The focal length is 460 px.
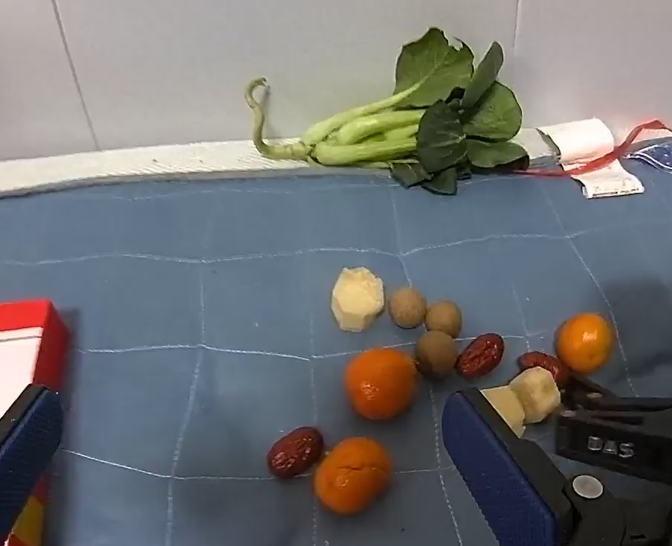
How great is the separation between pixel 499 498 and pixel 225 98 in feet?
1.136

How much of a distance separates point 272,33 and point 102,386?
0.276 metres

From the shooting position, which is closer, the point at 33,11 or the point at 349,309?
the point at 349,309

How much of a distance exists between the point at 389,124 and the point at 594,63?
0.218 meters

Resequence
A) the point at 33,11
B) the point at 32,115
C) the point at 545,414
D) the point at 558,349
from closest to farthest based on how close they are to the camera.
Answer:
the point at 545,414 → the point at 558,349 → the point at 33,11 → the point at 32,115

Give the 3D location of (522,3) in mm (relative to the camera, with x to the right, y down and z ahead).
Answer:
(165, -215, 307)

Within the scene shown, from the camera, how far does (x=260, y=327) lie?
0.233 metres

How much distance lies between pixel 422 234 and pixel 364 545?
20.0 centimetres

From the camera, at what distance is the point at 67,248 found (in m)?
0.251

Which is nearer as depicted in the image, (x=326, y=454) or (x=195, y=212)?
(x=326, y=454)

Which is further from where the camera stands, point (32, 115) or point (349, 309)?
point (32, 115)

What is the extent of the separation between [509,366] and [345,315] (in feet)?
0.308

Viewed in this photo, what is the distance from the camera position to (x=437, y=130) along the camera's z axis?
312mm

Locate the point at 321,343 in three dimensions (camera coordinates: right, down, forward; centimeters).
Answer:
(-0.7, 3.6, 23.2)

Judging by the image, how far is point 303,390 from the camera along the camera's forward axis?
21.1 cm

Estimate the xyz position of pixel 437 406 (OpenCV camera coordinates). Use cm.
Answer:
(5.1, 6.4, 21.2)

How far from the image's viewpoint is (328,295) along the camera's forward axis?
0.256 meters

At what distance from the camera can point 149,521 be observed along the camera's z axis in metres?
0.151

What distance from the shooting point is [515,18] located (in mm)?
317

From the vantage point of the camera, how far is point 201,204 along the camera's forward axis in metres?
0.299

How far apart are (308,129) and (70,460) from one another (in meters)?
0.306

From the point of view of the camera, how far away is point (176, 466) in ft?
0.567

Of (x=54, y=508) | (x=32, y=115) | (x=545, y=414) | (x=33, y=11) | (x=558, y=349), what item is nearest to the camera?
(x=54, y=508)
